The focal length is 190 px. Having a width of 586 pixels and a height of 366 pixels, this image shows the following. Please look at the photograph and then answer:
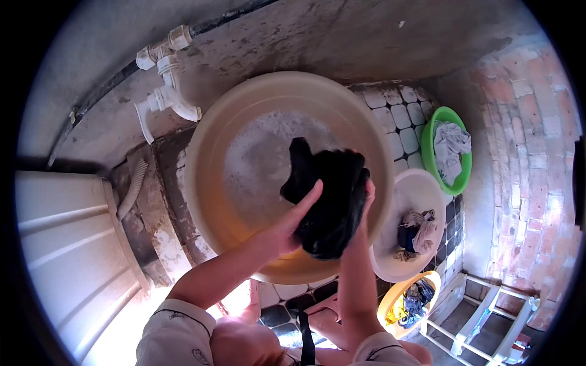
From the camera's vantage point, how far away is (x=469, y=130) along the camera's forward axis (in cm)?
59.9

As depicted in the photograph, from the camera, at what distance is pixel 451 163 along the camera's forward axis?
0.576m

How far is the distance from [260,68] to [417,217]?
25.98 inches

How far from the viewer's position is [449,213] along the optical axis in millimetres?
692

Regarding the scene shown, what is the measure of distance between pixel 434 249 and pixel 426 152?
0.353 meters

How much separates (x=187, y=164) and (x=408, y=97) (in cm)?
79.8

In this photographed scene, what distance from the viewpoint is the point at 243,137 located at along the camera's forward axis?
1.449 ft

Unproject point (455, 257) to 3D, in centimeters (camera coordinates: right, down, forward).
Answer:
(89.4, 43.1, 74.2)

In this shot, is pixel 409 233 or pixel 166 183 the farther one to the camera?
pixel 409 233

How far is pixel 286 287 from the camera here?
51.7cm

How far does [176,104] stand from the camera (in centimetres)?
16.2

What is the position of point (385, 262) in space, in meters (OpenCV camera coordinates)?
(0.296, 0.280, 0.569)

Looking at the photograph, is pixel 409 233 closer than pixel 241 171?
No

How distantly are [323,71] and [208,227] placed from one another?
1.458 feet

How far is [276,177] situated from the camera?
439 mm

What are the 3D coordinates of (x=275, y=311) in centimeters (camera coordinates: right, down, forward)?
(-8.7, 42.8, 51.2)

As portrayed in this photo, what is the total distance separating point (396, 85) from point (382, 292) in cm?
82.8

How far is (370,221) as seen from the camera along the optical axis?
412mm

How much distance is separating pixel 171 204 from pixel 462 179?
3.558ft

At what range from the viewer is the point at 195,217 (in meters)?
0.309
